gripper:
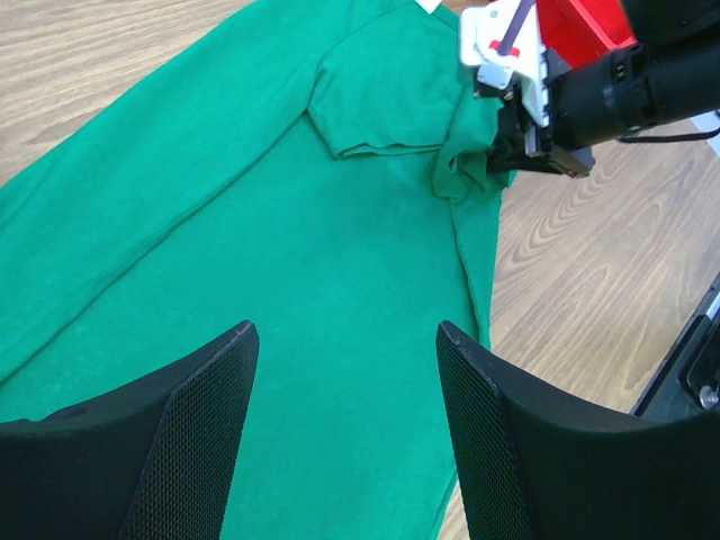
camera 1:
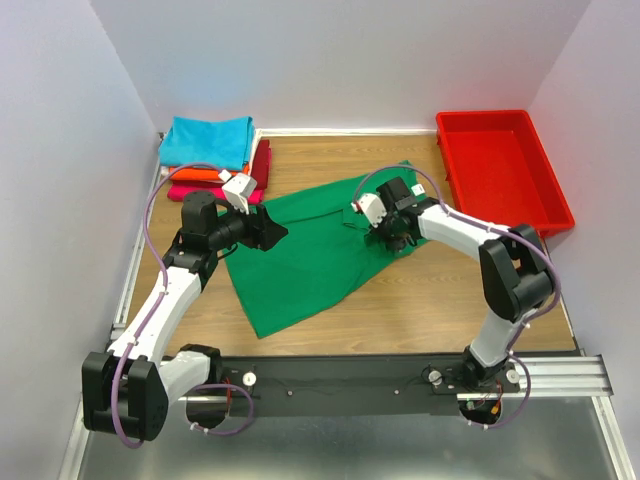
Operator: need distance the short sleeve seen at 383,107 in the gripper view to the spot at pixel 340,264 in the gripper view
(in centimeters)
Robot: 16.5
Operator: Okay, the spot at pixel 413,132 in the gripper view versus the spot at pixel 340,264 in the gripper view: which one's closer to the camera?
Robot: spot at pixel 340,264 in the gripper view
